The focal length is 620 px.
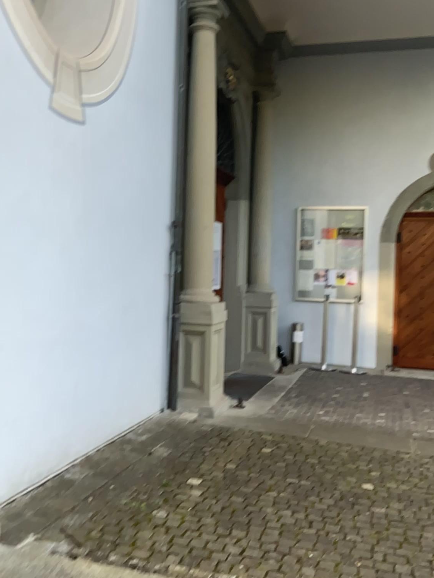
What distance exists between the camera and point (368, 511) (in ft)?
12.2

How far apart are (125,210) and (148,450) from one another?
6.01 feet

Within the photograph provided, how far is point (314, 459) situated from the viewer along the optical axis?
464 centimetres

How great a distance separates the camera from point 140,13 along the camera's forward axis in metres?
4.91

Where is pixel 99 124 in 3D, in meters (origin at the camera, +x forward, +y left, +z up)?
(4.34, 0.82, 1.16)

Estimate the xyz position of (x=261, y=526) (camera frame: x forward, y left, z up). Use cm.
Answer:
(338, -24, -128)

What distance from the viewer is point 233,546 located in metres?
3.11

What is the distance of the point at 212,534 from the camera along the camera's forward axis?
3229 millimetres

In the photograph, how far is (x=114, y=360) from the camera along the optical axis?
15.9 feet

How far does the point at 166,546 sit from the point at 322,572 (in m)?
0.75

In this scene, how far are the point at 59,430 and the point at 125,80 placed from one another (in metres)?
2.62

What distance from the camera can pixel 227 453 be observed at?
467cm

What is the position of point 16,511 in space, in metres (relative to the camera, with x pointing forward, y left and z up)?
(3.32, 1.06, -1.17)

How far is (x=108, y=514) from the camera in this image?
3413 millimetres

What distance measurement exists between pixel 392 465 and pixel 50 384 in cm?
253

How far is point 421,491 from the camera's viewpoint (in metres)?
4.12
